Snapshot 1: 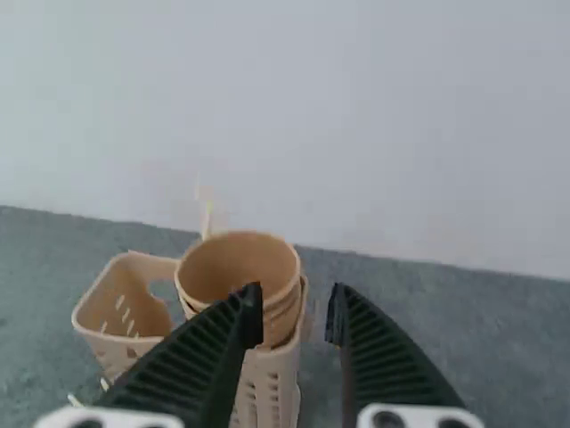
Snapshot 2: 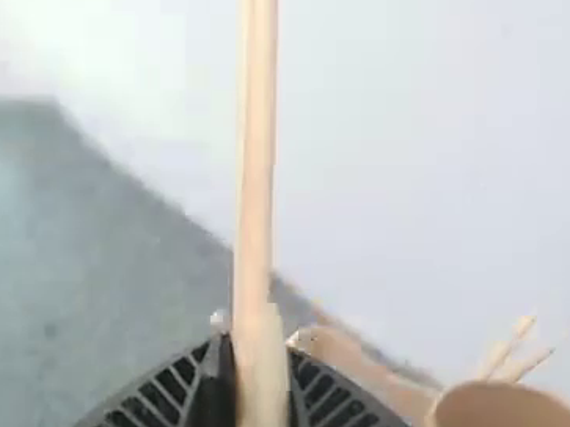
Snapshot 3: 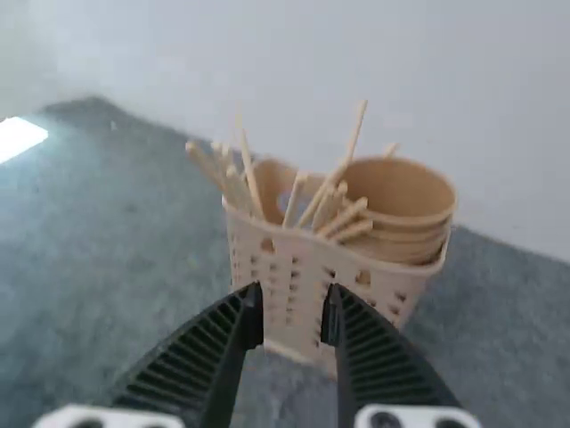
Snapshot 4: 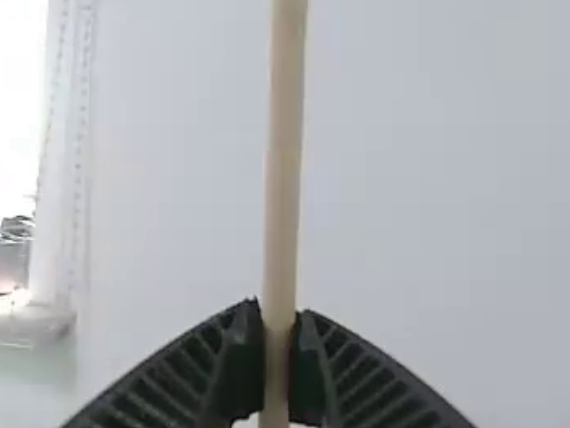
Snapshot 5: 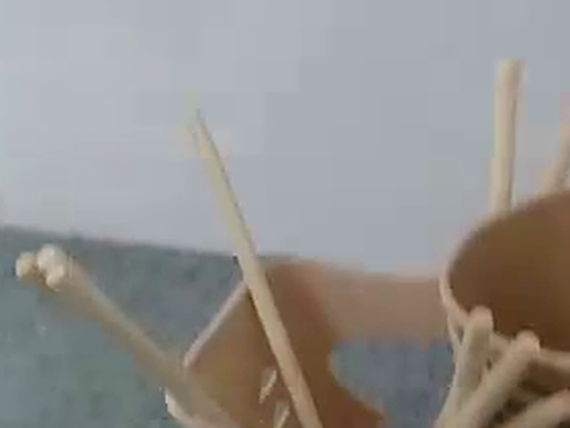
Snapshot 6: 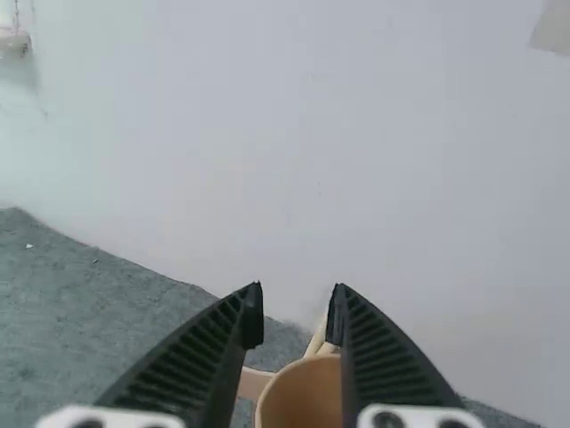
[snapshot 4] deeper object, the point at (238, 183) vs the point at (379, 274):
The point at (238, 183).
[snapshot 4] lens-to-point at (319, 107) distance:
0.550 m.
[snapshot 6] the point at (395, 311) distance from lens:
0.420 m.
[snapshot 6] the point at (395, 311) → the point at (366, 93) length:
0.223 m.
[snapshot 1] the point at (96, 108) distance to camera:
0.479 m.
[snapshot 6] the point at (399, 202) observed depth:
0.368 m.
